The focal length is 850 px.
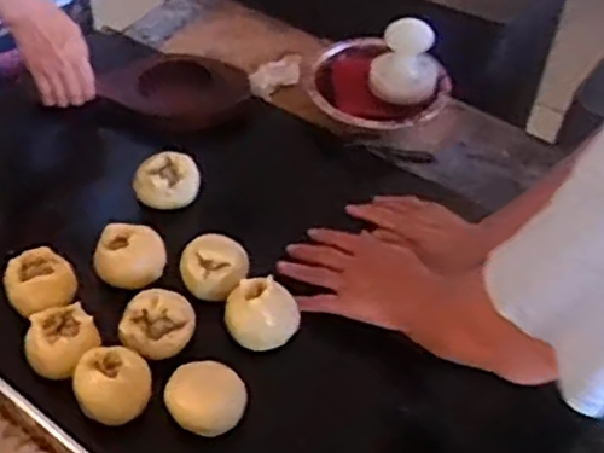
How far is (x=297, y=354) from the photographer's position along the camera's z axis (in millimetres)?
884

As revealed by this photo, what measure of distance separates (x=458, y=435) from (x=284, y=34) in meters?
0.722

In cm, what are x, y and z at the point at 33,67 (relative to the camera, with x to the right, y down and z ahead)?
(-33.7, -20.0, 104.2)

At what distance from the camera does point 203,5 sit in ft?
4.601

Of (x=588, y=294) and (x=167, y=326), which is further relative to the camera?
(x=167, y=326)

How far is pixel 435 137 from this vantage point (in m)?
1.149

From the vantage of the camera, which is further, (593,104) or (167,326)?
(593,104)

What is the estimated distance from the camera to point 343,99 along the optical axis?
44.56 inches

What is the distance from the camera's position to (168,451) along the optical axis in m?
0.815

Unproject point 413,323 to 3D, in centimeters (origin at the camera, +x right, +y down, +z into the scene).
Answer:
(10.4, 9.2, 81.1)

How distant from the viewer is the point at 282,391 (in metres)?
0.863

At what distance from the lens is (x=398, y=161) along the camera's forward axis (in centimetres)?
113.5

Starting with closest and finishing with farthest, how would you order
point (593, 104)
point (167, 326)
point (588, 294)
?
point (588, 294) < point (167, 326) < point (593, 104)

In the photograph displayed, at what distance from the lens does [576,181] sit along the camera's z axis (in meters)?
0.506

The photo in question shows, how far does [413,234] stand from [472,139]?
27.2 centimetres

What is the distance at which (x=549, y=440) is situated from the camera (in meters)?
0.842

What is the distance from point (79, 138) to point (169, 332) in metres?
0.447

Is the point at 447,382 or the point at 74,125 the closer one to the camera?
the point at 447,382

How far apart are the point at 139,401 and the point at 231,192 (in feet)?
1.387

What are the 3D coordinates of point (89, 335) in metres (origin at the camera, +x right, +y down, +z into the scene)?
(-0.215, 0.110, 0.837)

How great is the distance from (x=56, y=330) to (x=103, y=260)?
0.342ft

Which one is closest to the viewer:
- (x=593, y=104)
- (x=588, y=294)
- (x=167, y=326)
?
(x=588, y=294)

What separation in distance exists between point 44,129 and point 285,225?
0.372 m
